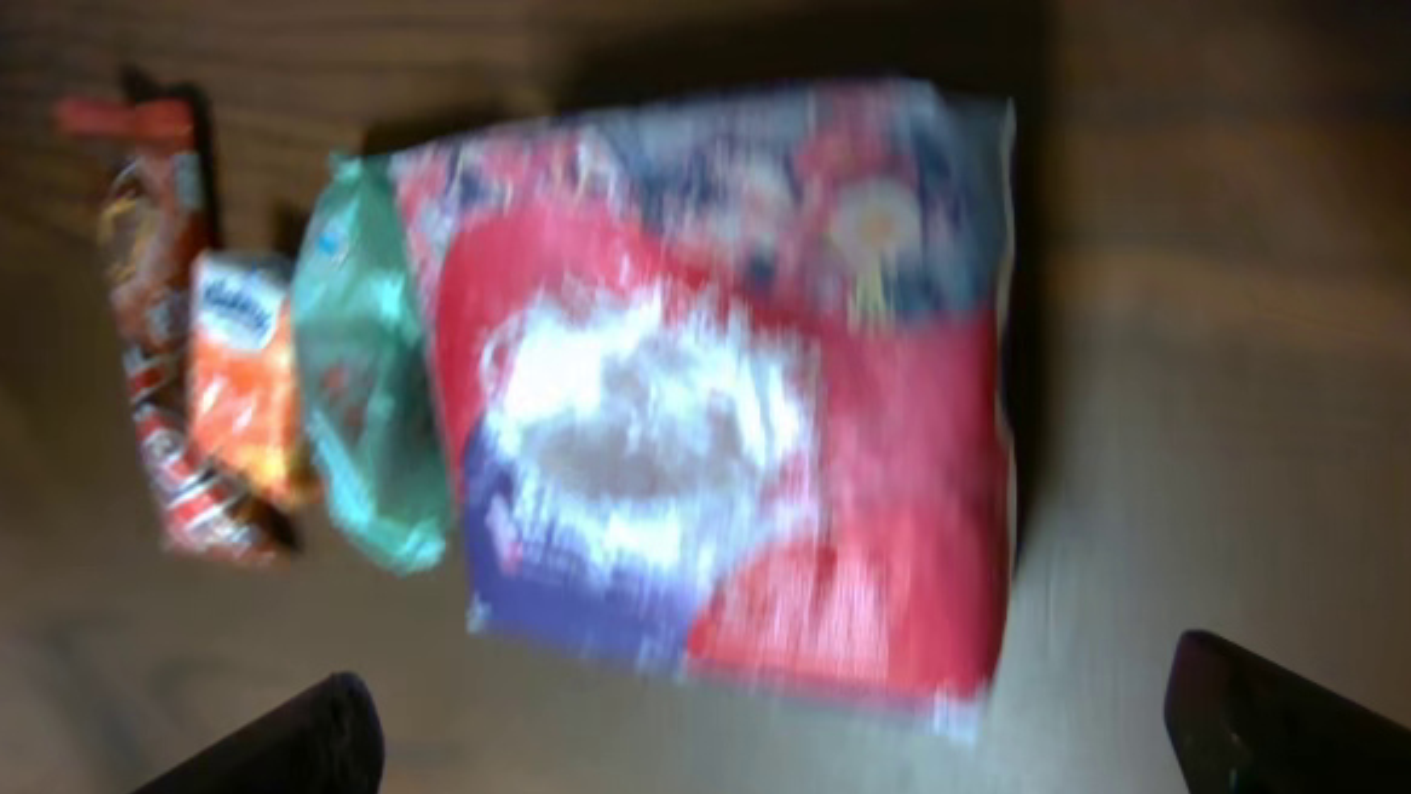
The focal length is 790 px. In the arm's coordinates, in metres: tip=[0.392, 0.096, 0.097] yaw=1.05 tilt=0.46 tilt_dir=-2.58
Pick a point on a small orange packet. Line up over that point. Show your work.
Small orange packet: at (248, 400)
Going straight down, the gripper lands at: (872, 560)
Gap right in the image ~ -0.211 m
Gap up in the image ~ 0.009 m
Image right, in the arm's axes = (cos(yaw), sin(yaw)) = (cos(1.05), sin(1.05)) = (0.498, 0.867)
Image up, in the arm's axes = (-sin(yaw), cos(yaw)) = (-0.867, 0.498)
Move = gap right * image right + gap up * image up = -0.211 * (0.498, 0.867) + 0.009 * (-0.867, 0.498) = (-0.113, -0.178) m
Target = tip + move = (0.392, 0.096) + (-0.113, -0.178) = (0.279, -0.082) m
Length of the move = sqrt((-0.113)**2 + (-0.178)**2) = 0.211 m
Lined up before the move (within 0.02 m)? 0.211 >= 0.02, so no
